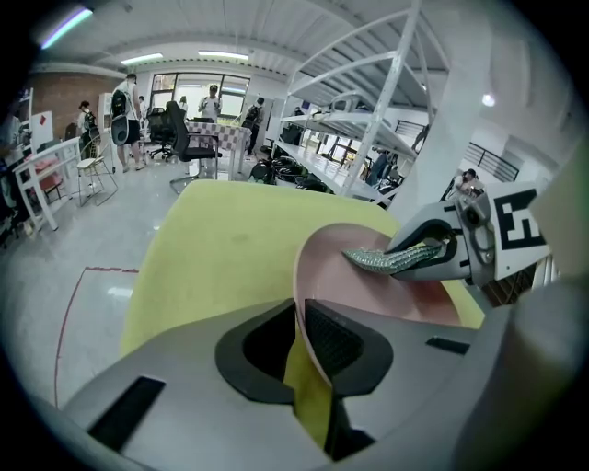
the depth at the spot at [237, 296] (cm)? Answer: 12.3 centimeters
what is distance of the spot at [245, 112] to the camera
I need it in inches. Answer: 146.1 inches
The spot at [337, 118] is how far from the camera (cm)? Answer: 74.6 centimeters
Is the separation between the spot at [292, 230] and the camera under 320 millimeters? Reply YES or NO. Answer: YES
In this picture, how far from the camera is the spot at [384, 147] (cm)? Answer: 104.2 centimeters
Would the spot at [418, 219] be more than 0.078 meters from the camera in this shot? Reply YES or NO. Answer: YES
